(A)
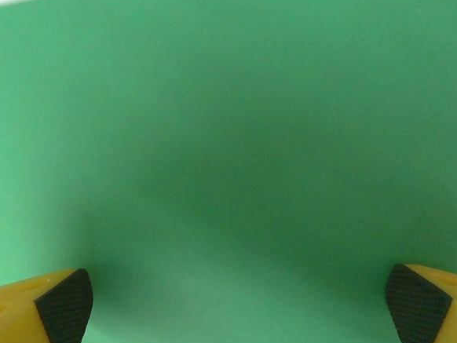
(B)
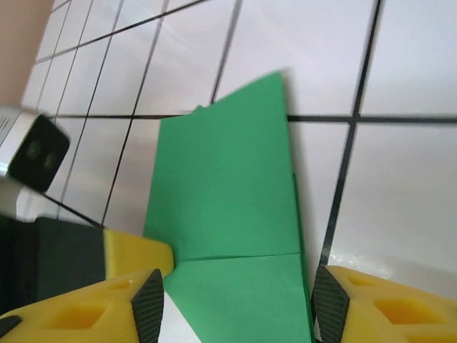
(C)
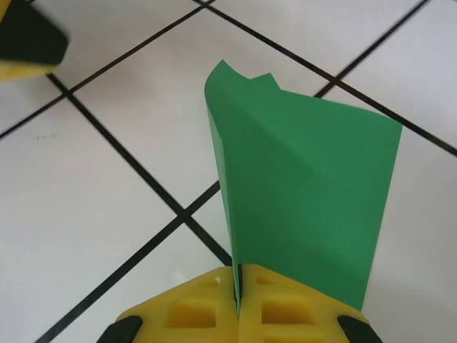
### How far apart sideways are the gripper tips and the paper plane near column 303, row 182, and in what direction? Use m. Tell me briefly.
0.03 m right or so.

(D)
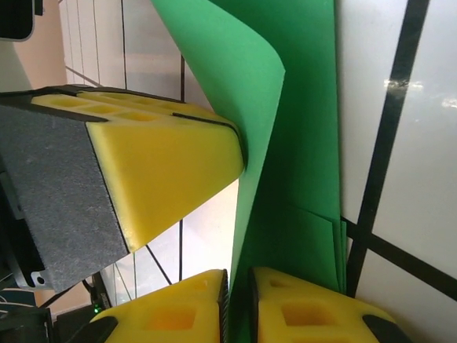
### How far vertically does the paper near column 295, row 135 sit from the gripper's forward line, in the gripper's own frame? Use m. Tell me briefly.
Approximately 0.04 m up.

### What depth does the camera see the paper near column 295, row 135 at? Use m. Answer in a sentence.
It's roughly 0.08 m from the lens.

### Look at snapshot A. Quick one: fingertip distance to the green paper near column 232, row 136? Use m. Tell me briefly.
0.04 m from the fingertips.

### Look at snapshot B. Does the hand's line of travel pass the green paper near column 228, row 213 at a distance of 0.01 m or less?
No

